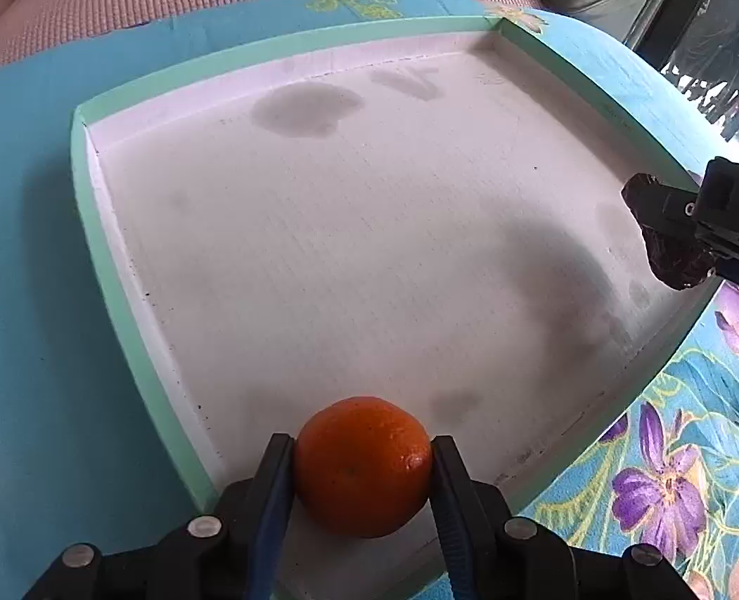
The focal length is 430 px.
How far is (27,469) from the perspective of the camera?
0.341ft

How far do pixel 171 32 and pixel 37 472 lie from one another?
28.8 cm

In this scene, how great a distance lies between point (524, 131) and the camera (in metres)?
0.232

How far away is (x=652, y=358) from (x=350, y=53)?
0.730 ft

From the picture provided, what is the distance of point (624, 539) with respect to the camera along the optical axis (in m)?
0.126

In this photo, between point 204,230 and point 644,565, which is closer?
point 644,565

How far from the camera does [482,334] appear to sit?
0.519 feet

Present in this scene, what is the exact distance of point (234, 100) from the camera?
0.665 feet

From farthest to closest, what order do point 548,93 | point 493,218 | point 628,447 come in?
point 548,93
point 493,218
point 628,447

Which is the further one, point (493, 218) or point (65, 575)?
point (493, 218)

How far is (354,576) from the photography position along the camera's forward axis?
0.109 m

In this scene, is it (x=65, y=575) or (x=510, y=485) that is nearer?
(x=65, y=575)

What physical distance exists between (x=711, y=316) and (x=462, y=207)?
0.542 ft

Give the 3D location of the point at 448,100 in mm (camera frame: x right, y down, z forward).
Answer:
(47, -119, 233)

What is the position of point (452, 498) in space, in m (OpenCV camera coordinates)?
(0.019, 0.044, 0.087)

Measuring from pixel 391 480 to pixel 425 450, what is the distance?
0.042 ft

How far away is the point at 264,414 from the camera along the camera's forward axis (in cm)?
13.1

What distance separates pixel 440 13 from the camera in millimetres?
311

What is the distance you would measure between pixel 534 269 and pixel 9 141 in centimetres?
29.4

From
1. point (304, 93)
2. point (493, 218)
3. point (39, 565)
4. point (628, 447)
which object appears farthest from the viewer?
point (304, 93)

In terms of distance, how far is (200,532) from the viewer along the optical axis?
7.0 centimetres

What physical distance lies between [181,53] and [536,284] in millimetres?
251

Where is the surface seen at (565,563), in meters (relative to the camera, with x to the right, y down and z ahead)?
(0.036, 0.047, 0.062)
